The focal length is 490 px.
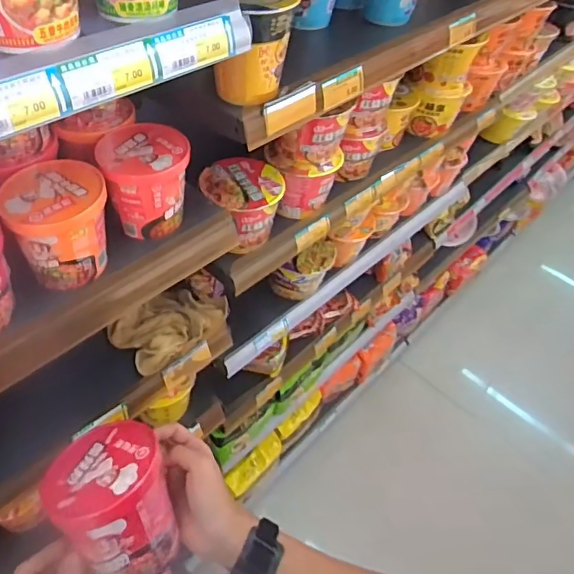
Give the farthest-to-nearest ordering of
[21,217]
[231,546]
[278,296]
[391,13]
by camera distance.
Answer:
[278,296], [391,13], [231,546], [21,217]

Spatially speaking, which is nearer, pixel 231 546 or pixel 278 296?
pixel 231 546

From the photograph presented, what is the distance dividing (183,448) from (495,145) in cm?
146.8

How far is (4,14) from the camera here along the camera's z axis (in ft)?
1.04

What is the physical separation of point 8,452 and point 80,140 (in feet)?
2.08

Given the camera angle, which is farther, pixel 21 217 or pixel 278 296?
pixel 278 296

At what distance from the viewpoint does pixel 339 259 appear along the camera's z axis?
1088 mm

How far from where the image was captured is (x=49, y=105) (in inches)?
13.35

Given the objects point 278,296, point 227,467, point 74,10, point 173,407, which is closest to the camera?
point 74,10

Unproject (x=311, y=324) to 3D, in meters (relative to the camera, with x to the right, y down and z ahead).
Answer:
(0.050, 0.080, 1.286)

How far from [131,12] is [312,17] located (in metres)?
0.42

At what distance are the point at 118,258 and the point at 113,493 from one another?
0.27 m

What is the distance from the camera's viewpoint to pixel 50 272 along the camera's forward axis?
1.690 feet

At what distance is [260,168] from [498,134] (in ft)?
3.69

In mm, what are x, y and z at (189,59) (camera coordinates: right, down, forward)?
(-91, -212, 415)

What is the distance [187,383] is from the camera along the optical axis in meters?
0.96

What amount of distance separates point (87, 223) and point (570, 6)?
1589mm

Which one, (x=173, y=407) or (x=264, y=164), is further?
(x=173, y=407)

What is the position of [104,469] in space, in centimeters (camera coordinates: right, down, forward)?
(-18.0, 17.0, 48.2)

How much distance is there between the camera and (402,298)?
1739mm

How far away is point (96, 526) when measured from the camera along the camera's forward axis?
0.45m

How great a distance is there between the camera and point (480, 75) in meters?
1.12

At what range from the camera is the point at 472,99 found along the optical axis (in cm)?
113.4
